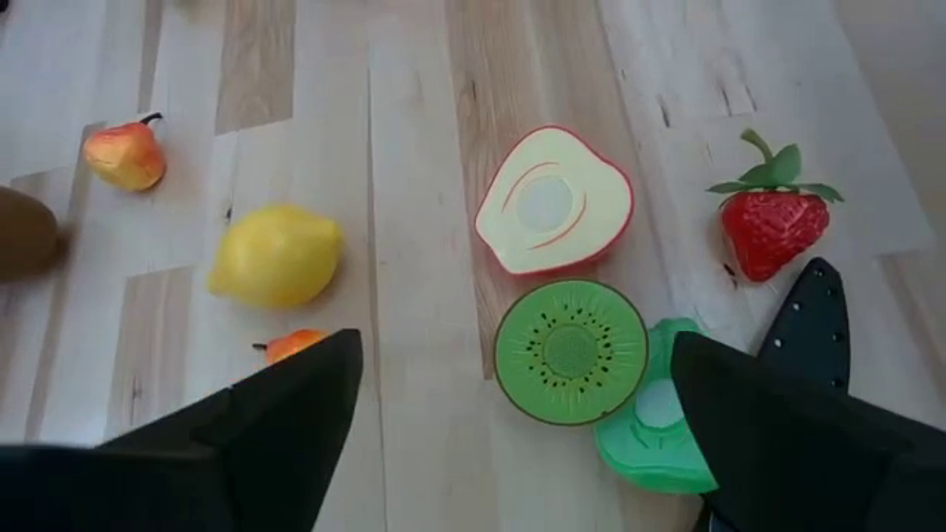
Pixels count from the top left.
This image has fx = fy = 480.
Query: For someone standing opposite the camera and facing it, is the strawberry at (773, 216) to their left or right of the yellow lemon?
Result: Left
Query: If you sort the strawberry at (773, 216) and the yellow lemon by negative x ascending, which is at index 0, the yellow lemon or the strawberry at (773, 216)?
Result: The strawberry
